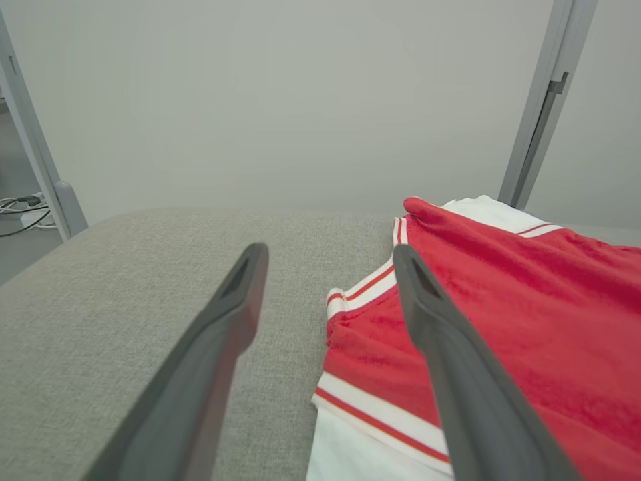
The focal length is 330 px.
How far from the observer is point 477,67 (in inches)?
20.27

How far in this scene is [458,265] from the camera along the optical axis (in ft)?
0.864

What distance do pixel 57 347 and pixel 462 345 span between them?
0.255 meters

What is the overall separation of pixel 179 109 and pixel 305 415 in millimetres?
636

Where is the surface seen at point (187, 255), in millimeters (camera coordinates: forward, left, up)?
(304, 121, -14)

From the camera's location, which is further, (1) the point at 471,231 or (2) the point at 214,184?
(2) the point at 214,184

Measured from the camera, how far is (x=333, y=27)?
52.0cm

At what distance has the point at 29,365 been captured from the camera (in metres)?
0.206

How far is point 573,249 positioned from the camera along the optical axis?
27.2 cm

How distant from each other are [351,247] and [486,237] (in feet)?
0.398

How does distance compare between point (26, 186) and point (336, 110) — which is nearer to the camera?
point (336, 110)

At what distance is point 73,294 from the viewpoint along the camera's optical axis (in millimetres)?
265

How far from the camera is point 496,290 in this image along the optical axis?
0.770 ft

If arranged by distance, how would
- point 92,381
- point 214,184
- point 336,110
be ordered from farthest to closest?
point 214,184, point 336,110, point 92,381

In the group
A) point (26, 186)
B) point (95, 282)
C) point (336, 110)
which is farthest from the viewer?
point (26, 186)

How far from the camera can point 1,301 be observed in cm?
26.6

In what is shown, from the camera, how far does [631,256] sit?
0.267m

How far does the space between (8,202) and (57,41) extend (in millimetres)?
843

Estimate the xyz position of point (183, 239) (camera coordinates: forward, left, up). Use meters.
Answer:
(0.334, 0.137, 0.001)

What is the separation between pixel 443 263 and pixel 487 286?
0.127ft

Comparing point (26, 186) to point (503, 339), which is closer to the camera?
point (503, 339)

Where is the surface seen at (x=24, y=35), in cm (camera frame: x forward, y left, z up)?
(60.2, 56.1, 38.8)

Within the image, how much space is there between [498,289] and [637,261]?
14.9 cm
